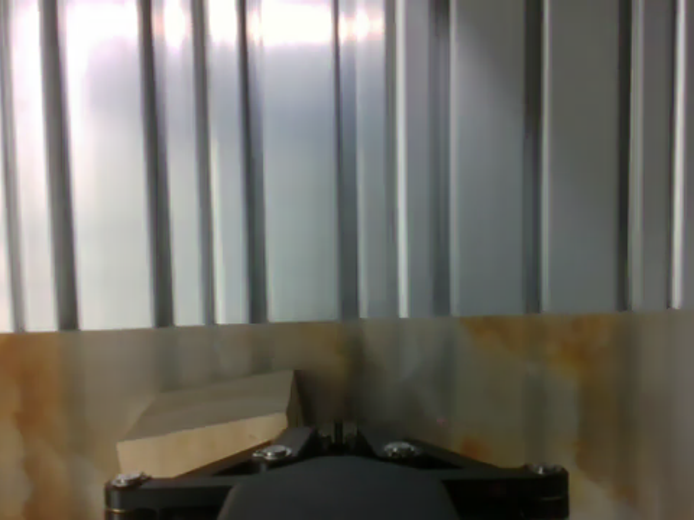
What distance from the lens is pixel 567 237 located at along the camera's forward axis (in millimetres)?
282

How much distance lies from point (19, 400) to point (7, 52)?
0.145m

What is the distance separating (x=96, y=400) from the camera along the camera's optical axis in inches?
11.02

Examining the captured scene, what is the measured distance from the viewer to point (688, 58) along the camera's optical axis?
0.277 m

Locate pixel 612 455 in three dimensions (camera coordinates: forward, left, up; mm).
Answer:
(291, -117, -87)

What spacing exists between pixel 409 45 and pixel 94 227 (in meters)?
0.153

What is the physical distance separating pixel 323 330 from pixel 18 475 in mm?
144

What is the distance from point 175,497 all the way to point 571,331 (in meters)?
0.215

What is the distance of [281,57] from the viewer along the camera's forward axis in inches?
10.70

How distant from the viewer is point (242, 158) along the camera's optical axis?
0.275 meters

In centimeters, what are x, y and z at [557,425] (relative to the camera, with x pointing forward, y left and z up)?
(28.8, -9.2, -7.3)

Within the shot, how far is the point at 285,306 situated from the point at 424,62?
11.9cm

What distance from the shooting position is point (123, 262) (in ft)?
0.908

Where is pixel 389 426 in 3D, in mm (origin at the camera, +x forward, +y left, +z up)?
(285, -19, -73)

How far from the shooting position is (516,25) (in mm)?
274

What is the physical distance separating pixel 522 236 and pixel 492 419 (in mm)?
81

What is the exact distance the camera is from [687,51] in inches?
10.90

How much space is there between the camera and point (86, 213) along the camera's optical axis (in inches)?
10.81
